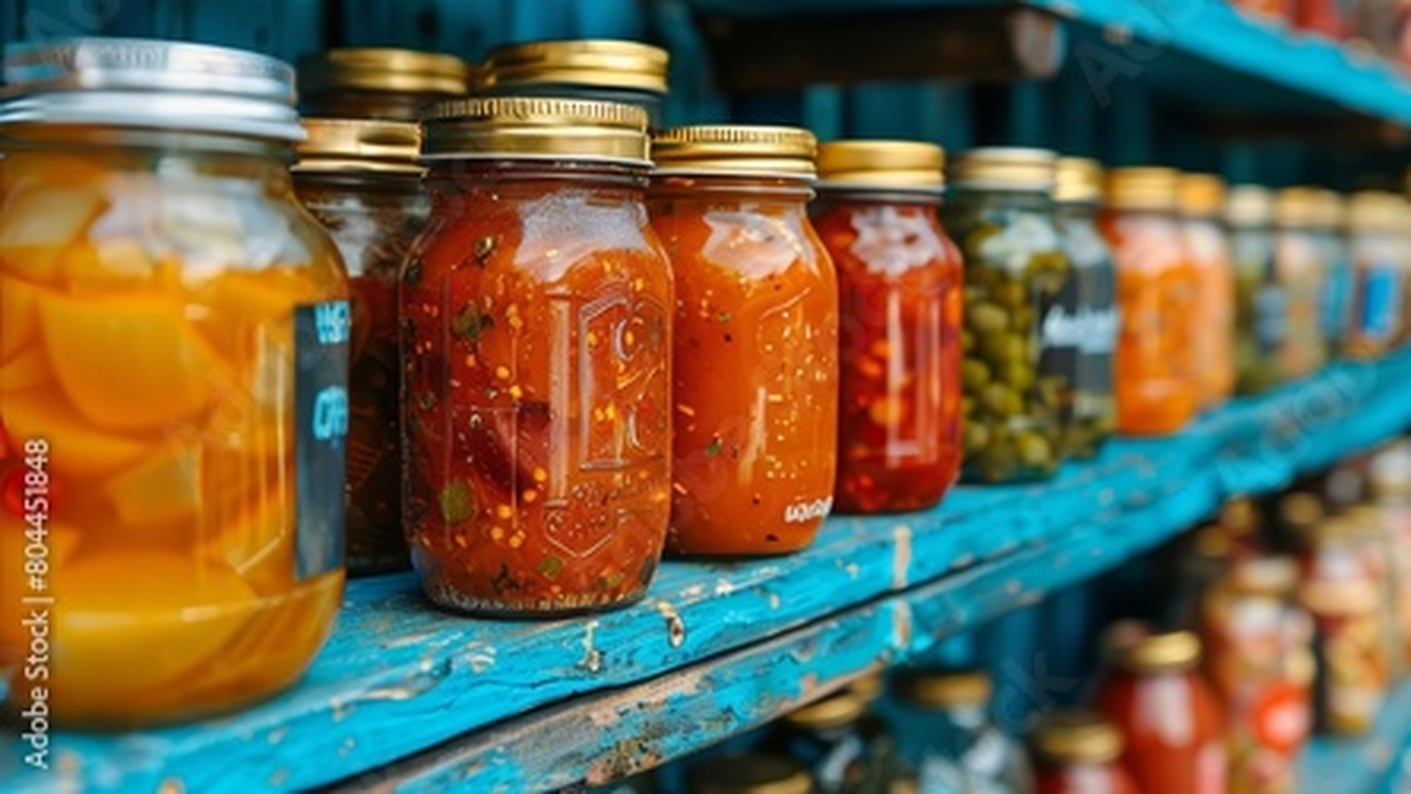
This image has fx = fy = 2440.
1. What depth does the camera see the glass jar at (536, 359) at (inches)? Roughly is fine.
About 25 in.
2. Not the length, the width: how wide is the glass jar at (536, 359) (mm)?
About 69 mm.
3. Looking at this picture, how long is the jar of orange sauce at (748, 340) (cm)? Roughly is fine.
About 13 cm.
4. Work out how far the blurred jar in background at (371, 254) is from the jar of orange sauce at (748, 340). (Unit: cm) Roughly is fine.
About 11 cm.
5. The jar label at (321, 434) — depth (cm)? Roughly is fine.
About 58 cm.
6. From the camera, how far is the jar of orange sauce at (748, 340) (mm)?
About 715 mm.
